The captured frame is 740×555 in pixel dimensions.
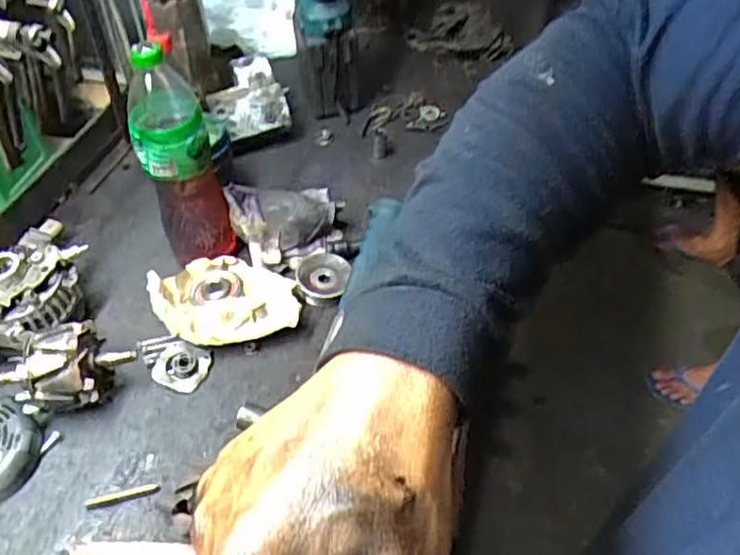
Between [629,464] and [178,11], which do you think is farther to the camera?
[629,464]

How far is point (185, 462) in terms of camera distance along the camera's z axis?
612mm

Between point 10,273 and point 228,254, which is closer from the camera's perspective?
point 10,273

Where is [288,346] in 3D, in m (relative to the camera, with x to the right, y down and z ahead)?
(-0.089, 0.075, 0.717)

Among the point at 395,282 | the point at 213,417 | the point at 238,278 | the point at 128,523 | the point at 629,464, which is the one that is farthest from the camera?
the point at 629,464

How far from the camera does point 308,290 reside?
2.489 ft

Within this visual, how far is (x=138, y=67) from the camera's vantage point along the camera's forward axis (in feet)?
1.934

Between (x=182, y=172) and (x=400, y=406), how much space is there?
1.626 feet

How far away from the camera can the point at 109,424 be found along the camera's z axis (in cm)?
64.0

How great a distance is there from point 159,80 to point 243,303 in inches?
9.39

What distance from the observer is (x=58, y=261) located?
0.666 m

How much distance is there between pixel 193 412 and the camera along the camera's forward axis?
0.651m

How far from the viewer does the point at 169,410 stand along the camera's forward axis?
65.3 centimetres

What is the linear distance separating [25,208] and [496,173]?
0.607 metres

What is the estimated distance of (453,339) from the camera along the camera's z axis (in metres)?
0.252

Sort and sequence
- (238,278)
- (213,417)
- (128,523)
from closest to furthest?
1. (128,523)
2. (213,417)
3. (238,278)

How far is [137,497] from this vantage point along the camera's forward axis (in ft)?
1.942

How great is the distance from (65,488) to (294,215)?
389mm

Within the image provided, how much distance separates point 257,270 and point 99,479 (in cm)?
27.7

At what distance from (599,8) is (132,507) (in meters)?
0.534

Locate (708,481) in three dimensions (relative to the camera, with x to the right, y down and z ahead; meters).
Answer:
(0.137, 0.083, 0.281)

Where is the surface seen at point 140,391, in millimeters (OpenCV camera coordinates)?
(-236, 117, 667)
